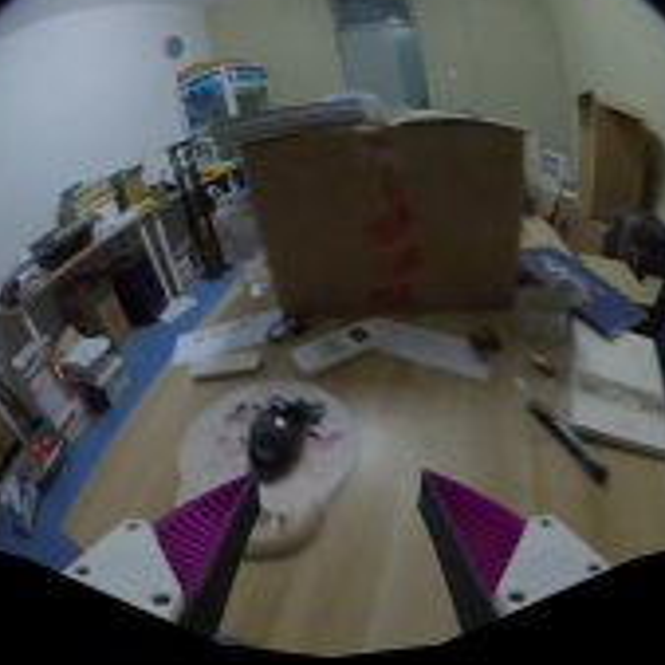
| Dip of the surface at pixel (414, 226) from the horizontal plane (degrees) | 90 |
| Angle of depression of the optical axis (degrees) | 36 |
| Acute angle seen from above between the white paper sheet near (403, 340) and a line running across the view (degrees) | 37 |
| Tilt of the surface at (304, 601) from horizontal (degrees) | 0 |
